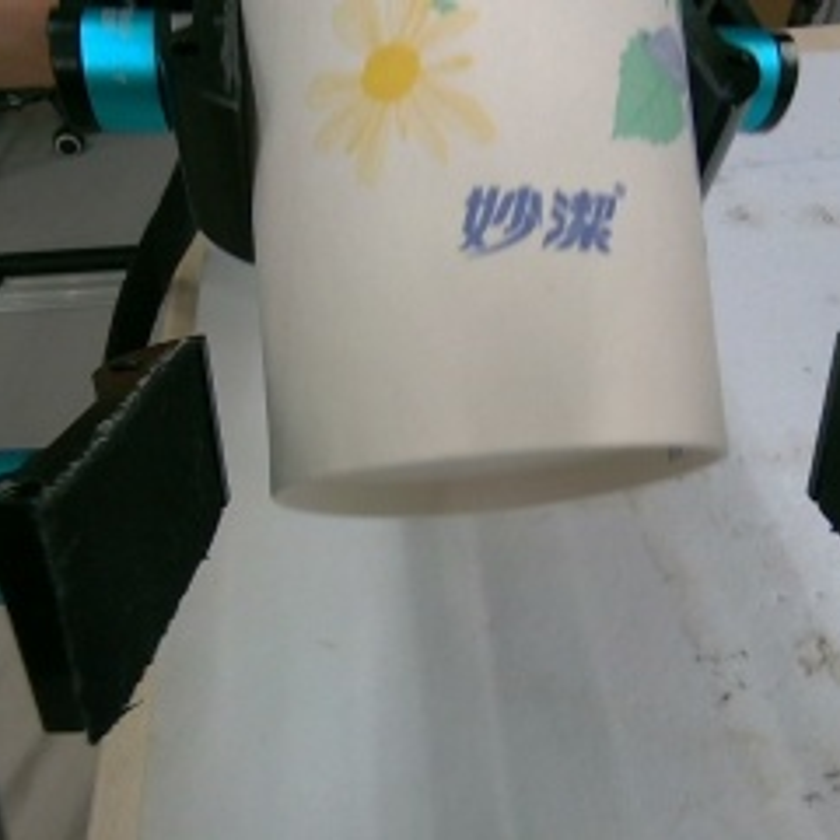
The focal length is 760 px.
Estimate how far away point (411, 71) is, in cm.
9.0
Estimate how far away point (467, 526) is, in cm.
23.0
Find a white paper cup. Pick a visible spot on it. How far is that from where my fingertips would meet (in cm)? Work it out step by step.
Where the fingertips would meet: pixel (518, 463), depth: about 11.2 cm
White paper cup: pixel (491, 341), depth: about 8.5 cm
Ahead = object depth - fingertip depth = 8.5 - 11.2 = -2.7 cm
Right of the fingertips: about -0.5 cm
Down from the fingertips: about -1.5 cm
Distance = sqrt(ahead^2 + right^2 + down^2) = sqrt((-2.7)^2 + (-0.5)^2 + (-1.5)^2) = 3.1 cm
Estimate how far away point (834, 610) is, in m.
0.208
